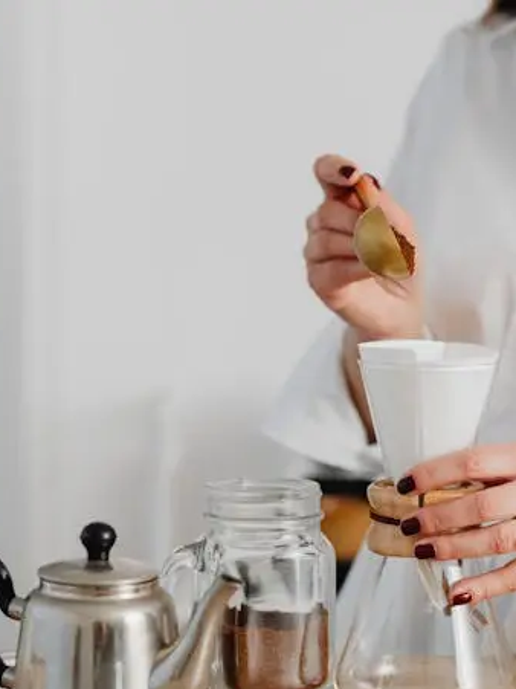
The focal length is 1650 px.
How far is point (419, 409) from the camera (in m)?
1.167
